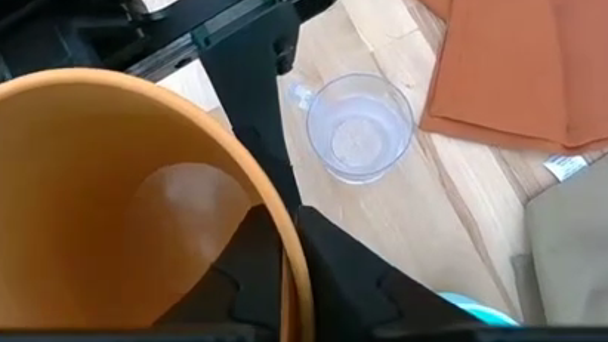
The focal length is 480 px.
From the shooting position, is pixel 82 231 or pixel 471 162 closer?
pixel 82 231

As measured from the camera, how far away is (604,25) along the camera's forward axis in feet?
1.352

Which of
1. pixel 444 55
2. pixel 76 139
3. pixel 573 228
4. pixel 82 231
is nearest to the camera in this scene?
pixel 76 139

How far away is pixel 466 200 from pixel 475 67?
0.110 m

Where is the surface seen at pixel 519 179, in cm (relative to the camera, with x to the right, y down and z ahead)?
(17.0, 0.6, 40.5)

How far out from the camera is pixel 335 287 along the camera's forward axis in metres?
0.073

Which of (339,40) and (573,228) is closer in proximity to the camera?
(573,228)

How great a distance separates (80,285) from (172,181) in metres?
0.040

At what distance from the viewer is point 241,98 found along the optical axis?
14.1cm

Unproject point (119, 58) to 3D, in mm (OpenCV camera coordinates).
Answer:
(-59, -36, 145)

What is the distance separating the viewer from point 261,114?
14.2 cm

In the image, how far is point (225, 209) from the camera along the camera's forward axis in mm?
147

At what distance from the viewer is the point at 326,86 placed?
43.0cm

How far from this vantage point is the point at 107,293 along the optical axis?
0.137 m

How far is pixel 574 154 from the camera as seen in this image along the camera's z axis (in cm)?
39.9

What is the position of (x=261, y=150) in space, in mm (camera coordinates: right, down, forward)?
(-13, -6, 142)

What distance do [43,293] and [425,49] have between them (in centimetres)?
37.9

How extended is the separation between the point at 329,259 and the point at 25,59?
10.3 cm

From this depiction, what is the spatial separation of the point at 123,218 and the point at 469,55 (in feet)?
1.141

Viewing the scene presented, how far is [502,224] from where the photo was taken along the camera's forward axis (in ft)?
1.316

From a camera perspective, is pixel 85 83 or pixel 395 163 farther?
pixel 395 163

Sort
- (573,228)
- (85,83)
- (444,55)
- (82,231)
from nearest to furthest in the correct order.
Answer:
1. (85,83)
2. (82,231)
3. (573,228)
4. (444,55)

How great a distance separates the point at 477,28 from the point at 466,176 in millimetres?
124
